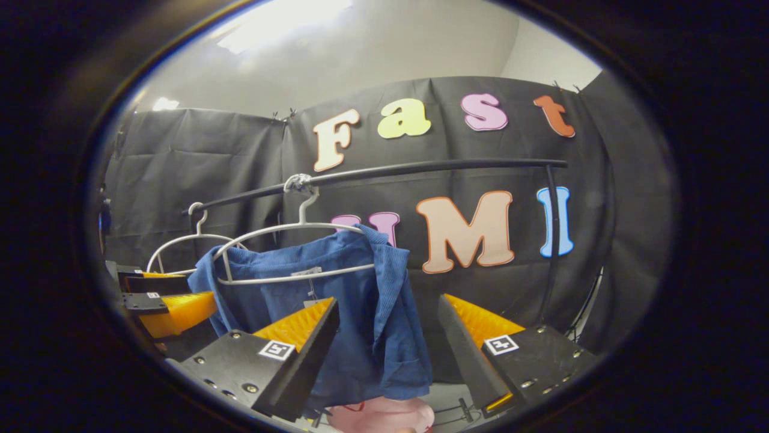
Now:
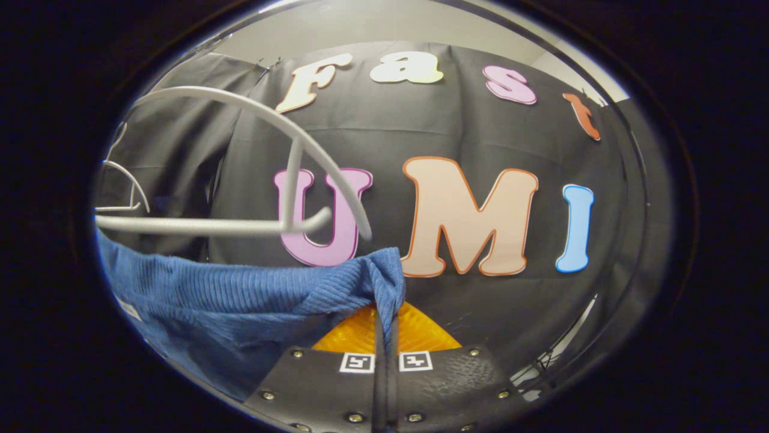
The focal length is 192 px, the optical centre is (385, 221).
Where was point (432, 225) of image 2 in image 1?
[440, 240]
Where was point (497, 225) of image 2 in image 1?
[484, 233]
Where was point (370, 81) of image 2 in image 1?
[380, 138]
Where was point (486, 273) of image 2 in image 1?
[483, 265]
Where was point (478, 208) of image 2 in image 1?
[468, 224]
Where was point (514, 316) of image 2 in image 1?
[515, 294]
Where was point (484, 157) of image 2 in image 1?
[468, 187]
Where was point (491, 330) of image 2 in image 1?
[500, 306]
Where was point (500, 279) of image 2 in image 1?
[496, 267]
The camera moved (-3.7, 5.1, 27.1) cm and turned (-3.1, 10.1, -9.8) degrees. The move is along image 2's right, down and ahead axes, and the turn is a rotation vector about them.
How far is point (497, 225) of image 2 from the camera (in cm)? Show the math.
In image 1: (484, 233)
Lens distortion: too large to triangulate
Estimated depth ≈ 40.1 cm
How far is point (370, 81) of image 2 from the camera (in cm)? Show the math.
In image 1: (380, 138)
Lens distortion: too large to triangulate
Estimated depth ≈ 45.1 cm
